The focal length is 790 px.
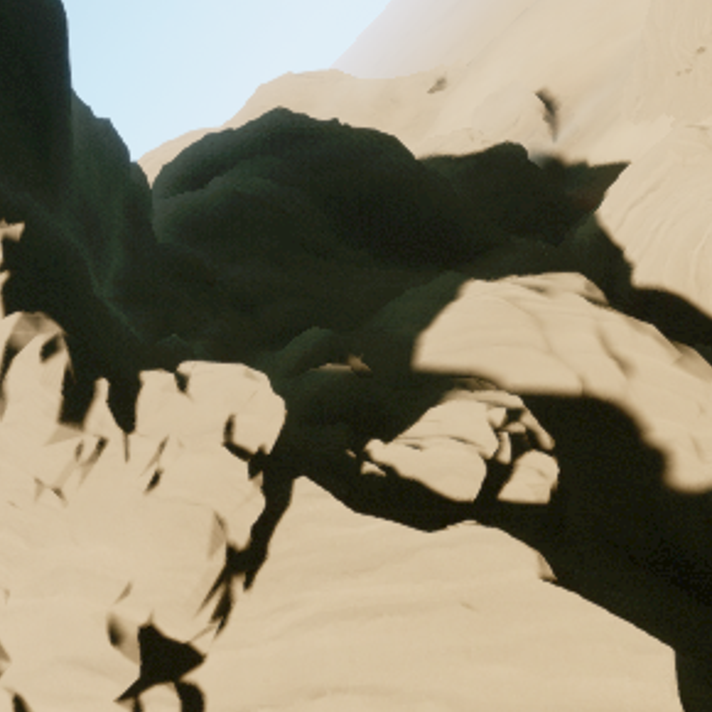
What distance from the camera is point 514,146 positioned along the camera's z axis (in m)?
64.7

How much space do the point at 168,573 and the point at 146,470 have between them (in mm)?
2324

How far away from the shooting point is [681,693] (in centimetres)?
1594

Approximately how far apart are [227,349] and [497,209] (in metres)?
39.3

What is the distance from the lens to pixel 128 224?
105ft

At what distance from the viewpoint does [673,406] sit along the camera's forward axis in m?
25.4

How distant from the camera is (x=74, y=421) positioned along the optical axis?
17513 millimetres

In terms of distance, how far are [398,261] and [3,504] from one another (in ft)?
96.5

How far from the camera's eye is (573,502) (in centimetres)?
2323

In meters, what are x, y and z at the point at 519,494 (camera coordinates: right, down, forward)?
(3.60, 3.09, 19.72)

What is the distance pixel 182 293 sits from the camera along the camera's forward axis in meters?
30.6

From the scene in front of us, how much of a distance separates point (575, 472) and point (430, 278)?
11.4 m

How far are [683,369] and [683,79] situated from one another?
4280 centimetres

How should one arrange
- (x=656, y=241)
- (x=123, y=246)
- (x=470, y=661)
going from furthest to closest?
(x=656, y=241) → (x=123, y=246) → (x=470, y=661)

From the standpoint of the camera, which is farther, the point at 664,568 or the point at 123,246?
the point at 123,246

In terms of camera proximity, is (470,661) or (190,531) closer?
(470,661)

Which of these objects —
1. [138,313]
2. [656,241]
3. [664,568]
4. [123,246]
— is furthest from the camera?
[656,241]

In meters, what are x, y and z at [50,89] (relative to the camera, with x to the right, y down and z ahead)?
(-9.23, -8.06, 21.81)

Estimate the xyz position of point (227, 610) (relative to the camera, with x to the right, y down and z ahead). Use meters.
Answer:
(-2.87, 5.29, 17.14)

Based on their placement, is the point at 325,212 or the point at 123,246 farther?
the point at 325,212

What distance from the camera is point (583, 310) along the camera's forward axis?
2711 centimetres

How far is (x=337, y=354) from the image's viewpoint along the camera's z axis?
79.3 ft

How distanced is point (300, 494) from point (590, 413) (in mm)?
10908
